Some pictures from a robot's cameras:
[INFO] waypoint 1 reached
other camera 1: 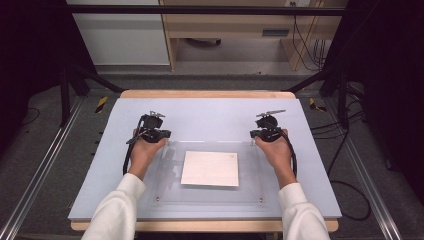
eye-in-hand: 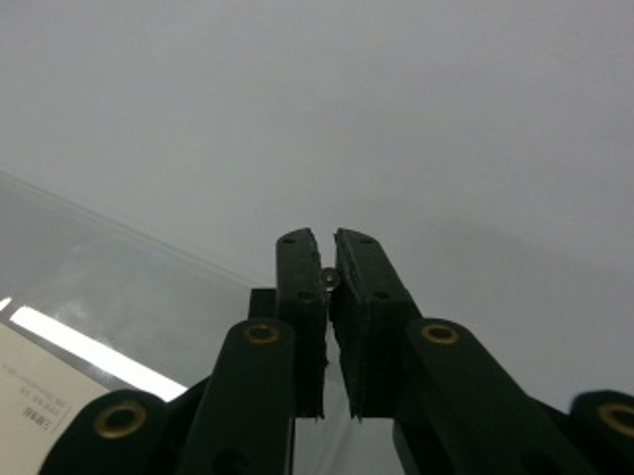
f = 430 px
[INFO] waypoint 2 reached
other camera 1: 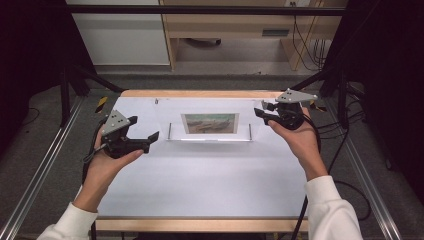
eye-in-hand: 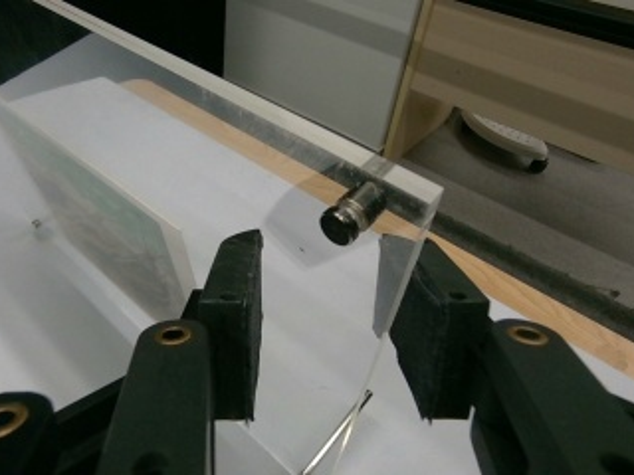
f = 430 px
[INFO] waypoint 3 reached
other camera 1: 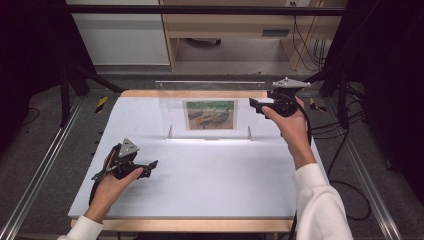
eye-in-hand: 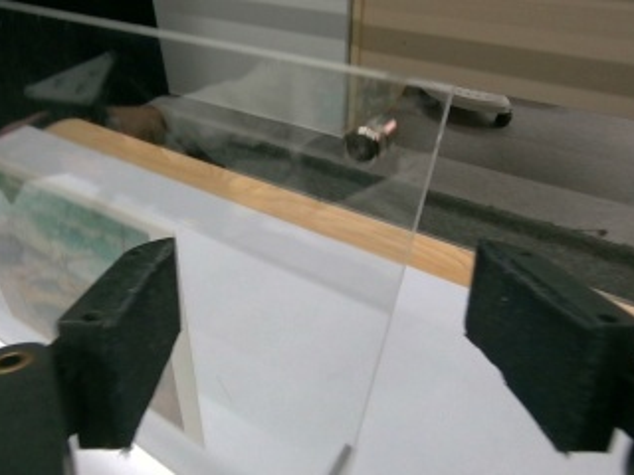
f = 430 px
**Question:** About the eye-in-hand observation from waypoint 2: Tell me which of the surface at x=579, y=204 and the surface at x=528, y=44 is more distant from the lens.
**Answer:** the surface at x=579, y=204

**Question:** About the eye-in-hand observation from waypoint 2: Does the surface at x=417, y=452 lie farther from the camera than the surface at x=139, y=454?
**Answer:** yes

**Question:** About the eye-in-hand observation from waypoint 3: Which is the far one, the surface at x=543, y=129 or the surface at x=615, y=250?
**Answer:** the surface at x=543, y=129

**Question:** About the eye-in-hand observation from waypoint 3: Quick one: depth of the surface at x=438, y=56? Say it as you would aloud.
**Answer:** one hundred twenty-four centimetres

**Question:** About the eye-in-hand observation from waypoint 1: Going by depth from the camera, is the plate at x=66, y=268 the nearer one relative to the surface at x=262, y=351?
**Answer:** no

